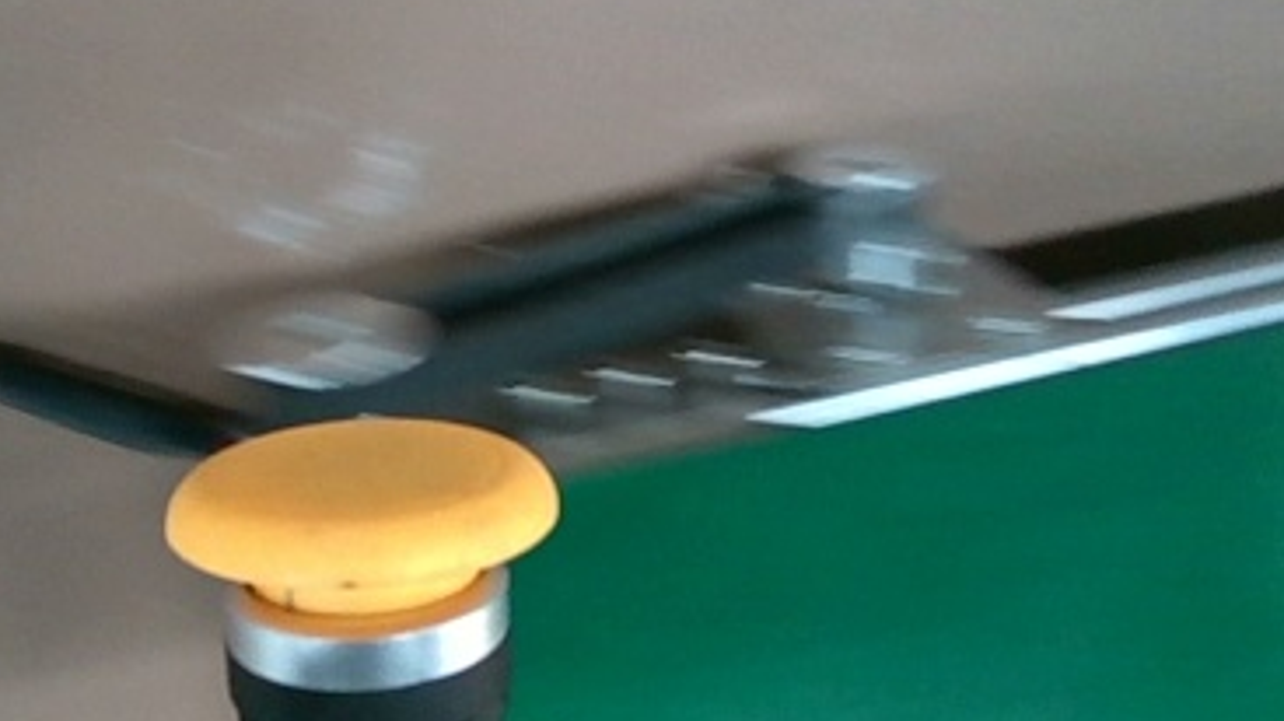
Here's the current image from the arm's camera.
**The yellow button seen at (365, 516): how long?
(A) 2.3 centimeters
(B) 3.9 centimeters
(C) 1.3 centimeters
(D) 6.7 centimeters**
(B)

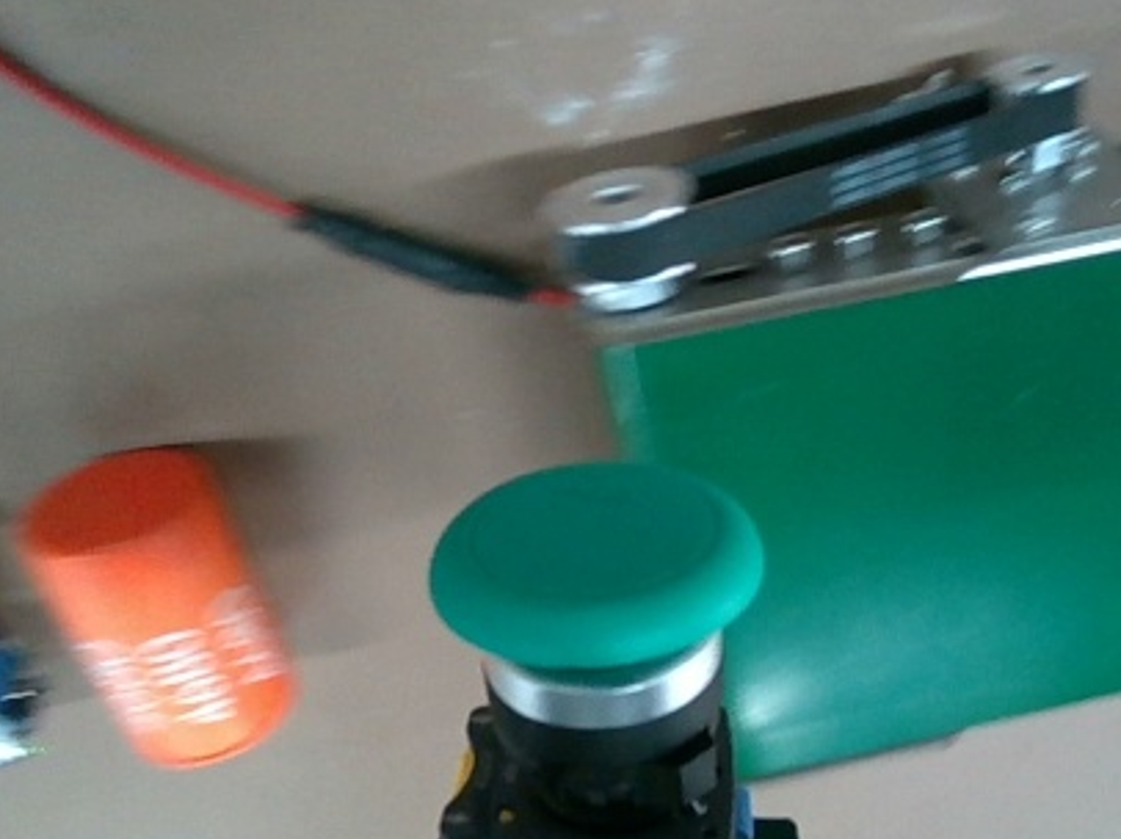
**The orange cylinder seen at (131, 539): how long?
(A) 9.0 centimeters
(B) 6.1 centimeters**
(A)

